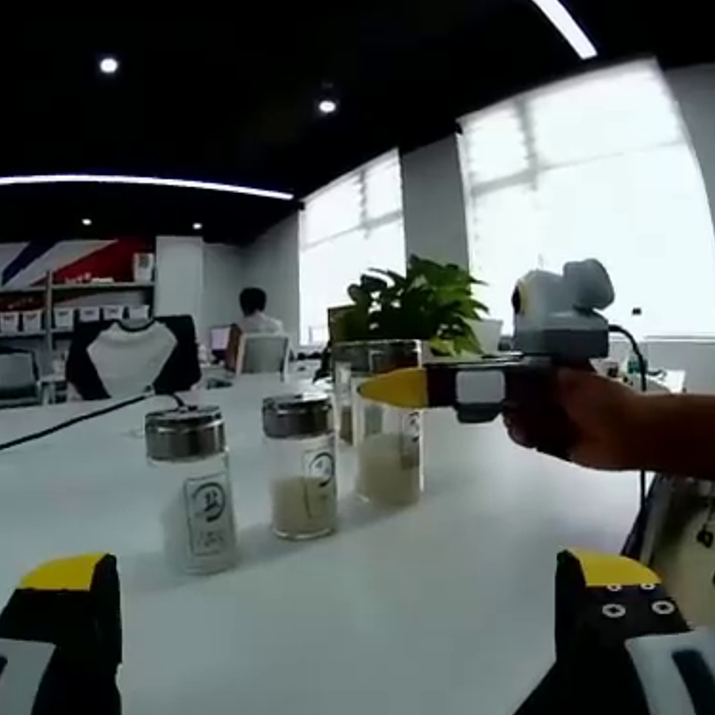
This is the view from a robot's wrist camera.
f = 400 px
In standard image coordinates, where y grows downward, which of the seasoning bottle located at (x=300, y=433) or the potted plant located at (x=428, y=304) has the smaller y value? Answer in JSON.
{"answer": "the potted plant"}

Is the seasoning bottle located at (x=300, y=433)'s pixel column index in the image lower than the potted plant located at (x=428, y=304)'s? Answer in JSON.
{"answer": "yes"}

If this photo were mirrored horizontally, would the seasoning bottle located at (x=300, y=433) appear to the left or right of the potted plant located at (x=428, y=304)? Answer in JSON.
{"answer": "right"}

